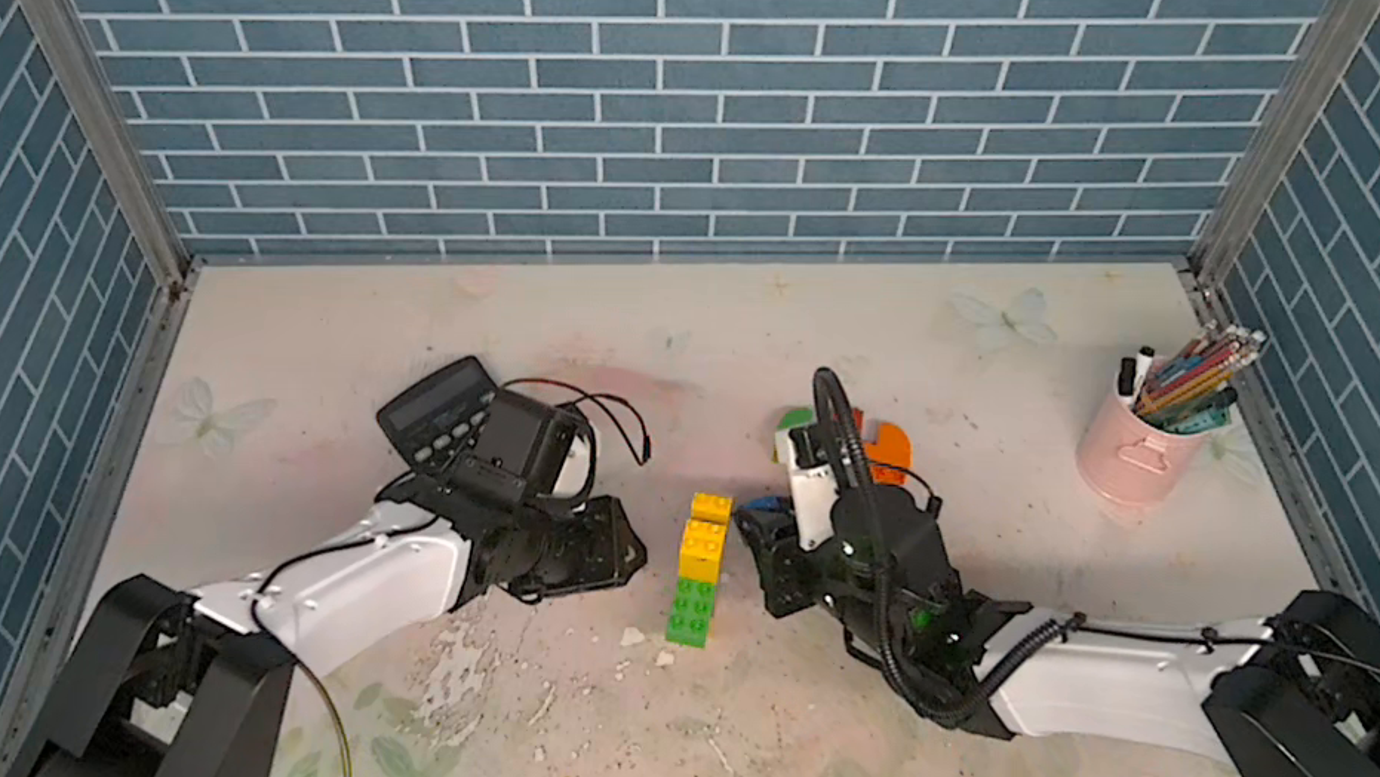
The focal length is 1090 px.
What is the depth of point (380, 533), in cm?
60.6
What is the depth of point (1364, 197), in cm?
101.5
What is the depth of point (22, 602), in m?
0.991
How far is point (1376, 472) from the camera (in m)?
1.007
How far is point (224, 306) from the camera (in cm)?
119.9
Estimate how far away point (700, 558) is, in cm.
85.0
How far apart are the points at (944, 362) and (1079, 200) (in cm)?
25.3
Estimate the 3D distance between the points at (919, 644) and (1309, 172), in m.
0.730
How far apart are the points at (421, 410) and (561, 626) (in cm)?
25.9
